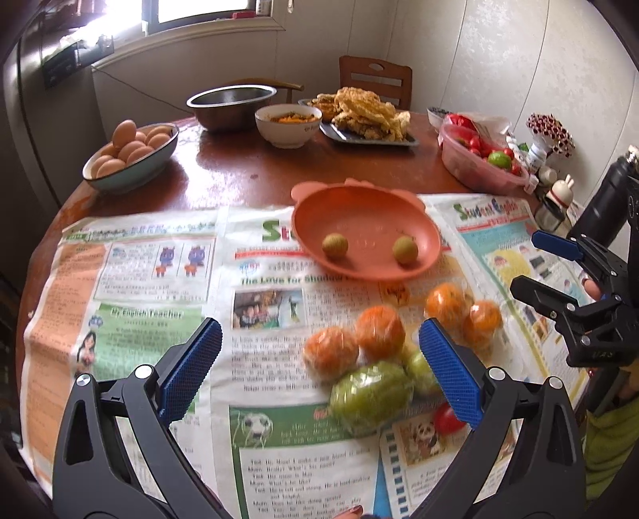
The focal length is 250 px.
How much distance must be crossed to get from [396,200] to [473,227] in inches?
5.36

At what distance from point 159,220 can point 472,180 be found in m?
0.48

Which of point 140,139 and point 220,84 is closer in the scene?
point 140,139

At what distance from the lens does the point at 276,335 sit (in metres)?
0.19

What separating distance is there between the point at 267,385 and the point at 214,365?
4.3 centimetres

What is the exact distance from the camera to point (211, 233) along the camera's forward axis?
0.24 metres

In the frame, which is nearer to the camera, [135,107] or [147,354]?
[147,354]

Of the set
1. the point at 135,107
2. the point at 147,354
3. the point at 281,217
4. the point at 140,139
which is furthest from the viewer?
the point at 135,107

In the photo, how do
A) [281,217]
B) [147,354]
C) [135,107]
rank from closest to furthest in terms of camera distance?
[147,354]
[281,217]
[135,107]

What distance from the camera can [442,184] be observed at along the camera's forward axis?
0.37 metres

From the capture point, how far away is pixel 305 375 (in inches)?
6.62

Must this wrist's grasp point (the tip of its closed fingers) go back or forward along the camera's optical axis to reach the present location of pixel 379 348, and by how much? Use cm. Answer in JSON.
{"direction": "forward", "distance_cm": 2.7}

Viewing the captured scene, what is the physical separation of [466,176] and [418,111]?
0.96m

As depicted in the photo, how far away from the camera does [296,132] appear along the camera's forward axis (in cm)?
34.8

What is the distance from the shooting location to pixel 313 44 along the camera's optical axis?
0.89 metres

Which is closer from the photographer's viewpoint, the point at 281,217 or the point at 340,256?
the point at 340,256

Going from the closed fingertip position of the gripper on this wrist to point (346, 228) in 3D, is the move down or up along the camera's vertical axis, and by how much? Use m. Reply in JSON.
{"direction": "up", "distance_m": 0.065}

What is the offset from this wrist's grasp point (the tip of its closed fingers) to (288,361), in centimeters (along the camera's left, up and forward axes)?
(2.3, -4.6, 4.3)

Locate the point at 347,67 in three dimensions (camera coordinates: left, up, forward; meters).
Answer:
(-0.129, 0.858, 0.881)

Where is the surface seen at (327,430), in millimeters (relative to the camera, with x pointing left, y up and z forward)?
(-5, -123, 141)

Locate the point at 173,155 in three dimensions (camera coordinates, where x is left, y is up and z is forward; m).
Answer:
(0.264, 0.181, 0.364)

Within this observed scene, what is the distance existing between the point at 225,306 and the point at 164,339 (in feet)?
0.21

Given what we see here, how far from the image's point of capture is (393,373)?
0.459 feet

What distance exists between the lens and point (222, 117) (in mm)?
376

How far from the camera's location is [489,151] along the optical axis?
1.356 feet

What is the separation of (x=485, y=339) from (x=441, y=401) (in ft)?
0.22

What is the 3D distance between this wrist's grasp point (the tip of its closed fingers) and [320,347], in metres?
0.04
